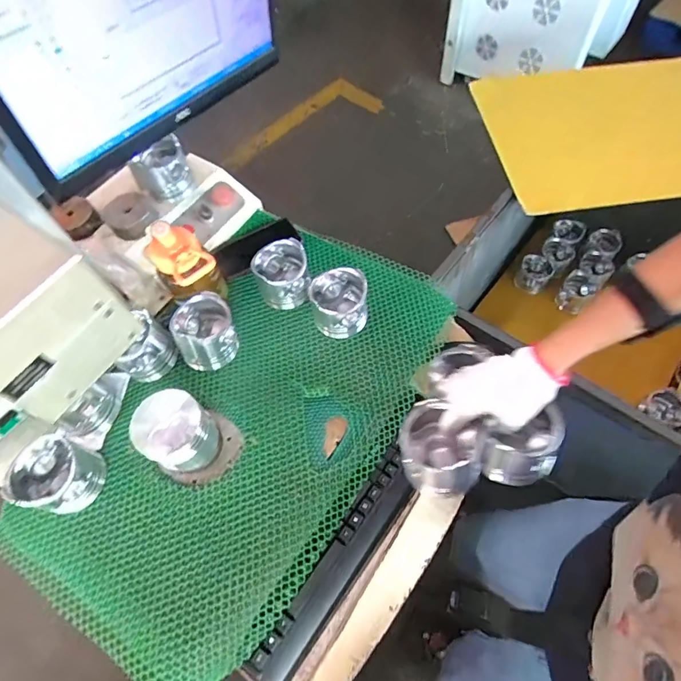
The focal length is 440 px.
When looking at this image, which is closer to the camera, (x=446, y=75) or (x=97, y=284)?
(x=97, y=284)

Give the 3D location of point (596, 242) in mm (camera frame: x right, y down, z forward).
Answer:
(734, -280, 1259)

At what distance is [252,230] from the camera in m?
0.87

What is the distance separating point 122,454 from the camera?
646 millimetres

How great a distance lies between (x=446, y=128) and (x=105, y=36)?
1.85 m

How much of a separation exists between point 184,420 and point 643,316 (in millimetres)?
532

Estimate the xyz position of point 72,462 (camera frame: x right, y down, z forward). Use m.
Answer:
(-0.350, 0.160, 0.575)

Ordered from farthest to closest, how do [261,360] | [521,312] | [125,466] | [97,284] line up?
[521,312]
[261,360]
[125,466]
[97,284]

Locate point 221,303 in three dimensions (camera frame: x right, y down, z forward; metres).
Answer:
(-0.187, -0.058, 0.688)

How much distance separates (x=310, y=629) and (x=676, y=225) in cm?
131.5

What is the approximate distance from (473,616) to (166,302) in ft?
3.47

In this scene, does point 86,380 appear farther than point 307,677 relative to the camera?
No

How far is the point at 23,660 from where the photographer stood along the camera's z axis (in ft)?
4.25

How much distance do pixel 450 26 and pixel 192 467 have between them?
2287 mm

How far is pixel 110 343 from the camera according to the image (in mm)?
334

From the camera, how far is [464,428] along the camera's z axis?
1.708 feet

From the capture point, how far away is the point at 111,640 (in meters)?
0.54

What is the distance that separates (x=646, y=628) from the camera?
0.25 metres

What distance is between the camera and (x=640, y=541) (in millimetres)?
284

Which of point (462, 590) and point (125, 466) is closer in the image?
point (125, 466)

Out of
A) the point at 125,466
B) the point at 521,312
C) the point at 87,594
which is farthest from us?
the point at 521,312

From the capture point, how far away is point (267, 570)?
1.859ft

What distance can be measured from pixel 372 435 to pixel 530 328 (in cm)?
102.2
